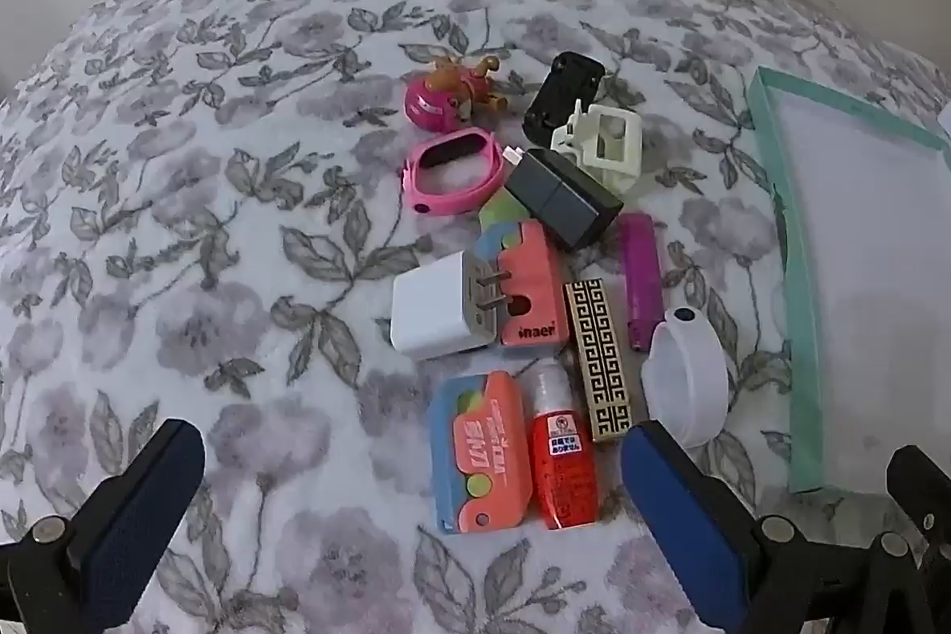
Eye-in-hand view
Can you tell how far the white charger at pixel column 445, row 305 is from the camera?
21.5 centimeters
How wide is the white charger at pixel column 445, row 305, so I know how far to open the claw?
5.2 centimeters
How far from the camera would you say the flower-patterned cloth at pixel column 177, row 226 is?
31.1 centimeters
